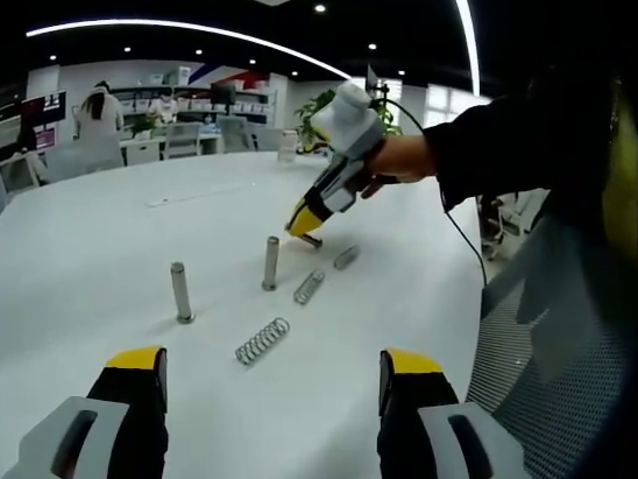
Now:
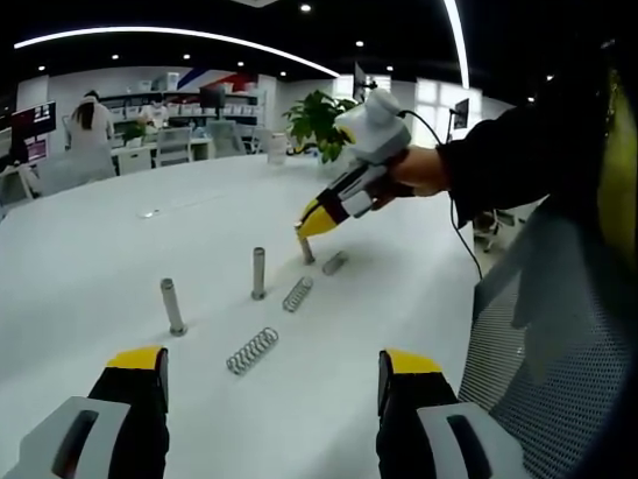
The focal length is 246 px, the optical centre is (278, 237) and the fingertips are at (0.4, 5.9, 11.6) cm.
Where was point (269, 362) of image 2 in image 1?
[278, 354]
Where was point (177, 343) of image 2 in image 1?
[183, 331]
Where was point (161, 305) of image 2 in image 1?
[169, 291]
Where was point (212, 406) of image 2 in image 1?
[219, 397]
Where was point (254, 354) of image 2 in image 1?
[264, 345]
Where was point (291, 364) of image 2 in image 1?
[301, 356]
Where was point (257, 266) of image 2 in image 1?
[270, 255]
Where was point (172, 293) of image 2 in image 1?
[182, 277]
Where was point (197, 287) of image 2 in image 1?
[207, 274]
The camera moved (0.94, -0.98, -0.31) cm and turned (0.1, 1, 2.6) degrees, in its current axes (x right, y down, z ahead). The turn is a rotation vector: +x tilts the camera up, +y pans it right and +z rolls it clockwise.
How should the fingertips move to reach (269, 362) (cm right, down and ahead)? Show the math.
In image 1: (278, 354)
Lens distortion: too large to triangulate
Depth ≈ 18.9 cm
Right of the camera ≈ -0.8 cm
Down from the camera ≈ 10.6 cm
Offset = (right, down, depth) − fingertips = (-0.8, 10.6, 18.9) − (0.4, 5.9, 11.6) = (-1.2, 4.7, 7.3) cm
Between the fingers? no
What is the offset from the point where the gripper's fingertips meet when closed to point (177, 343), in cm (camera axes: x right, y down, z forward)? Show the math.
In image 1: (183, 331)
Lens distortion: too large to triangulate
Depth ≈ 19.8 cm
Right of the camera ≈ -9.3 cm
Down from the camera ≈ 9.7 cm
Offset = (right, down, depth) − fingertips = (-9.3, 9.7, 19.8) − (0.4, 5.9, 11.6) = (-9.7, 3.8, 8.2) cm
Between the fingers? no
